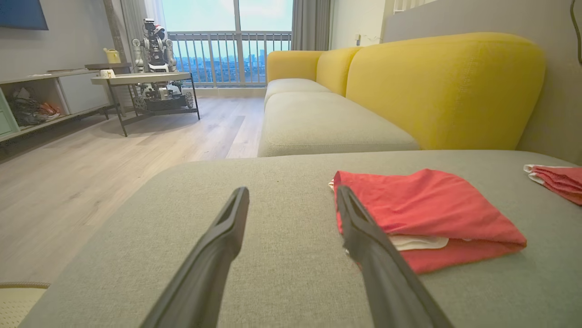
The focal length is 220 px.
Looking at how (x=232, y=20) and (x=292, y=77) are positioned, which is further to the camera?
(x=232, y=20)

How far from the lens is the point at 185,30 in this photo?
3.330m

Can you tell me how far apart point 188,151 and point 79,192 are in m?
0.617

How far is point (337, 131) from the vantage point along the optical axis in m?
0.763

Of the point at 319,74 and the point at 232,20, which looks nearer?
the point at 319,74

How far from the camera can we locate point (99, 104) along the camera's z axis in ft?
7.079

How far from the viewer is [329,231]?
0.964ft

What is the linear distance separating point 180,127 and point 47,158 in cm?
91.7

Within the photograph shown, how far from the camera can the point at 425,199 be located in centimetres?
30.4

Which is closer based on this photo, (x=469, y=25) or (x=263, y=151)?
(x=263, y=151)

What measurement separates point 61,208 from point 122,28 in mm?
2764

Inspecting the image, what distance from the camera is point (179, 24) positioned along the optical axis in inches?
129.45

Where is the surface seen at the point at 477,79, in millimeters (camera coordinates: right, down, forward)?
(548, -224, 622)

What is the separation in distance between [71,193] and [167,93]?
1.826 m

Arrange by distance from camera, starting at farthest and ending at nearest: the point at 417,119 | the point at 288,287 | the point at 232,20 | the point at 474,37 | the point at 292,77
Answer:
the point at 232,20 → the point at 292,77 → the point at 417,119 → the point at 474,37 → the point at 288,287

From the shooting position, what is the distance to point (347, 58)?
1610 mm

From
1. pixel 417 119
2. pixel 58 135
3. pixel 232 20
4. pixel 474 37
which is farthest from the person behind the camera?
pixel 232 20

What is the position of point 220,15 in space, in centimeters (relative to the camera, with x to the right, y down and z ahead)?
(-103.0, -210.4, 325.7)

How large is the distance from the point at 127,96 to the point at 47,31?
85.6cm

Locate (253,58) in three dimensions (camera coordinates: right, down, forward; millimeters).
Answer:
(-577, -1580, 3549)

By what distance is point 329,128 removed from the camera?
778 mm

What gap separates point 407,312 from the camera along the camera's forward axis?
51 millimetres

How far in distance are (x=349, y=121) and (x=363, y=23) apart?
5.270 feet
